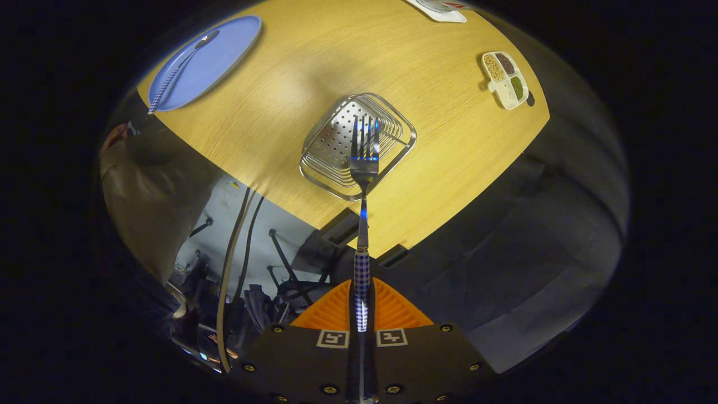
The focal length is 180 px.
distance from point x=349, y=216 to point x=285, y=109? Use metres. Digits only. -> 0.223
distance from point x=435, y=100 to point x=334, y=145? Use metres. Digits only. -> 0.184
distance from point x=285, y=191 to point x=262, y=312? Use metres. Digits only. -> 0.765
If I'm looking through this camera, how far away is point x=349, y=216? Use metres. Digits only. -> 0.322
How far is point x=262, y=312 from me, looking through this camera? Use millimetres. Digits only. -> 627
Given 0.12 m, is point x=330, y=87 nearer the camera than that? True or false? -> false
